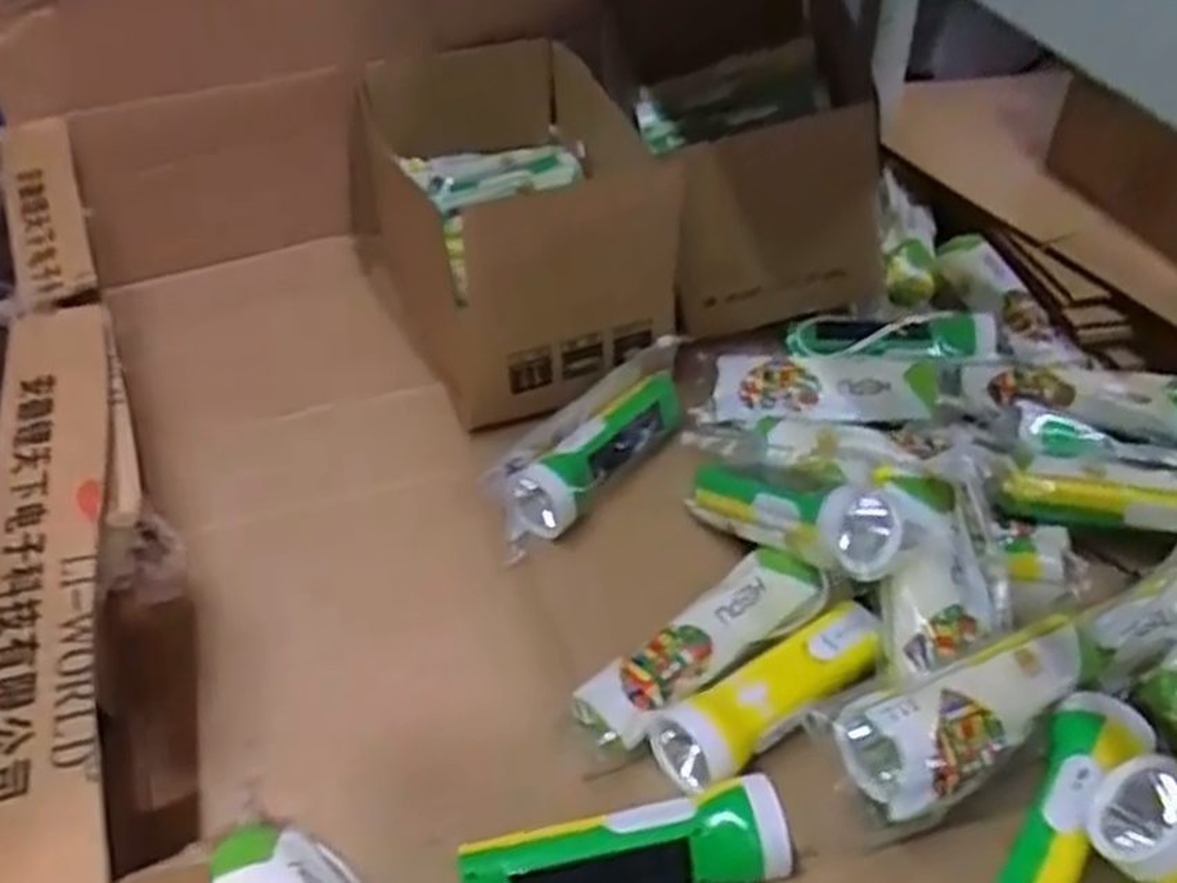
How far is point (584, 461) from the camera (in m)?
0.76
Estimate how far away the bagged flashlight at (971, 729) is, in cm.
57.1
